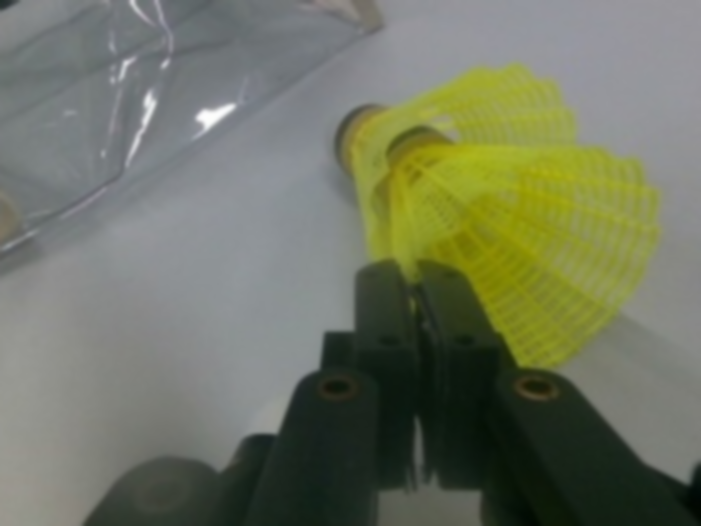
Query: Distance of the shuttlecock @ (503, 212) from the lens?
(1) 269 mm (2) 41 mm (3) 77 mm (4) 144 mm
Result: (4)
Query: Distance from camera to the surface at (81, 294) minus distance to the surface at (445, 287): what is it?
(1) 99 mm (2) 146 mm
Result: (1)
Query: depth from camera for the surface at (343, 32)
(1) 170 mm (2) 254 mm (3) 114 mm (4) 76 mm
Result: (2)
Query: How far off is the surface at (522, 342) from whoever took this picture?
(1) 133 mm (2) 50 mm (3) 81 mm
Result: (1)
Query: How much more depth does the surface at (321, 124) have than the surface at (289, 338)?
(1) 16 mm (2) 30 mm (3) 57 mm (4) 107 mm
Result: (3)
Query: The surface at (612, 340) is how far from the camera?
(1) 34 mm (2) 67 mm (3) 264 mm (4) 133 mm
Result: (4)
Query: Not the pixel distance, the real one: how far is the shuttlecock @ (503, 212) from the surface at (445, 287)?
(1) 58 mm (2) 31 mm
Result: (1)
